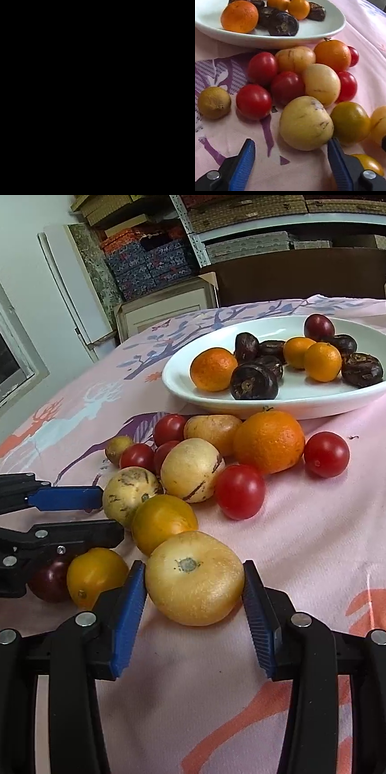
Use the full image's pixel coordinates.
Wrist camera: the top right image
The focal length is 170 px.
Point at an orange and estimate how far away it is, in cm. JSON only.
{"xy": [332, 56], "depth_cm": 16.8}
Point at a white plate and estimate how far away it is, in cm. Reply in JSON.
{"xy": [197, 10], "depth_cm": 20.3}
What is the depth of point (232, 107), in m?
0.15
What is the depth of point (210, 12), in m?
0.23
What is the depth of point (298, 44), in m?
0.18
